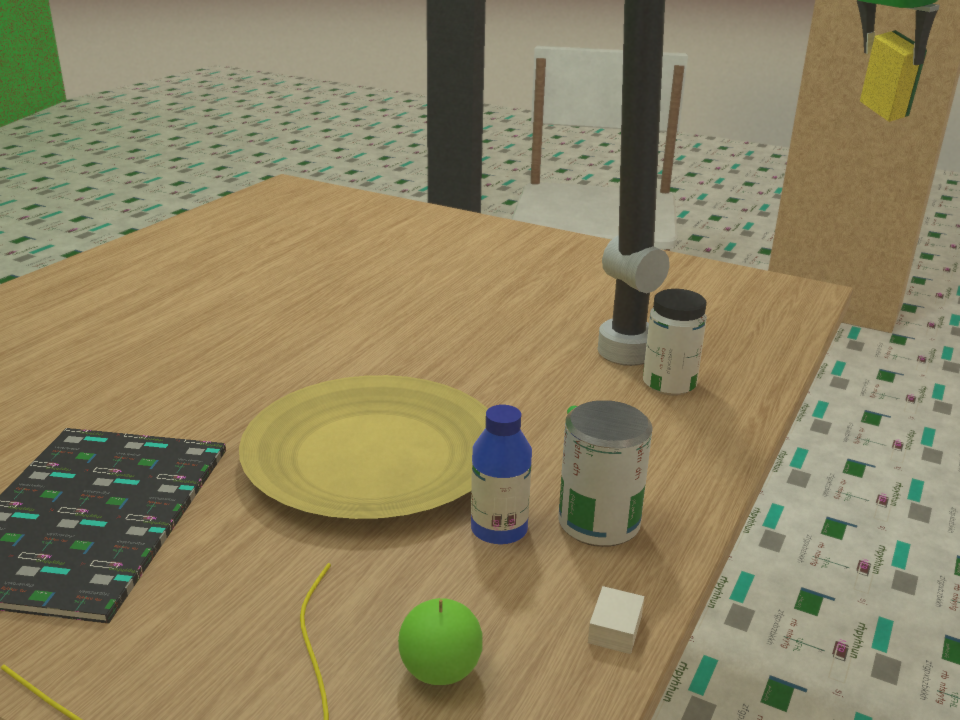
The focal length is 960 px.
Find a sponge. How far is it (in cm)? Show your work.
Position in the image: (891, 76)
Opposite edges: (883, 117), (902, 34)
Size in the image = √((902 - 883)² + (117 - 34)²) = 85 px
True size ≈ 10.3 cm
Distance = focal length · true size / size in the image = 960 · 10.3 / 85 = 116.3 cm
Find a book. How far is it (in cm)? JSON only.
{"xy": [94, 519], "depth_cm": 84.1}
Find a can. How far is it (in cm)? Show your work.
Position in the image: (604, 472)
Opposite edges: (599, 546), (610, 401)
Size in the image = √((610 - 599)² + (546 - 401)²) = 145 px
True size ≈ 12.6 cm
Distance = focal length · true size / size in the image = 960 · 12.6 / 145 = 83.4 cm
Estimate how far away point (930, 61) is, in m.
2.67
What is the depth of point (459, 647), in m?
0.67
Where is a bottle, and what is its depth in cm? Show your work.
Position in the image: (501, 478)
Opposite edges: (499, 543), (503, 405)
Size in the image = √((503 - 499)² + (543 - 405)²) = 138 px
True size ≈ 12.4 cm
Distance = focal length · true size / size in the image = 960 · 12.4 / 138 = 86.3 cm
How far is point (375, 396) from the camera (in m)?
1.04
